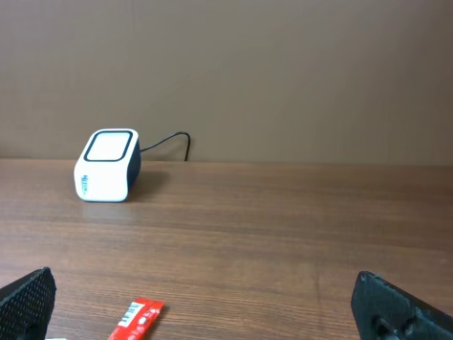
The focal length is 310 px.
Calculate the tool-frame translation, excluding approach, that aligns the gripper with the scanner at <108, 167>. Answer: 15.4 cm to the left, then 12.7 cm down
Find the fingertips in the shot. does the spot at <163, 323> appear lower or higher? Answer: lower
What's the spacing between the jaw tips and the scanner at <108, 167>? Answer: 42.9 cm
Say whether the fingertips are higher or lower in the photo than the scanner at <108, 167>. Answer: lower
